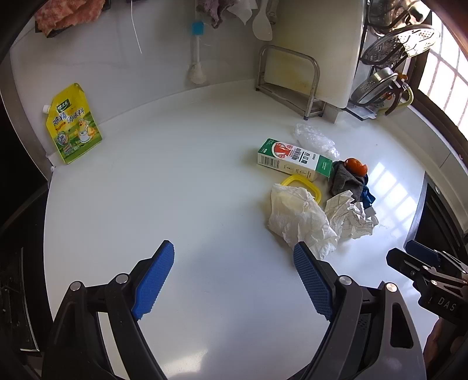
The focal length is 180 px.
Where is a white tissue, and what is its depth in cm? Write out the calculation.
Pixel: (298, 219)
Edge pixels: (284, 240), (316, 202)
Apparent span = √((316 − 284)² + (240 − 202)²) = 50 px
Actual span ≈ 6.2 cm
Distance = focal length × actual span ÷ apparent span = 180 × 6.2 ÷ 50 = 22.3 cm
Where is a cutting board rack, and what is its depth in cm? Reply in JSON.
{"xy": [309, 107], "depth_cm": 37.9}
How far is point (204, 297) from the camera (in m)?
0.179
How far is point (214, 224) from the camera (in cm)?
23.4
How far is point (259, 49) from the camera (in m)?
0.405
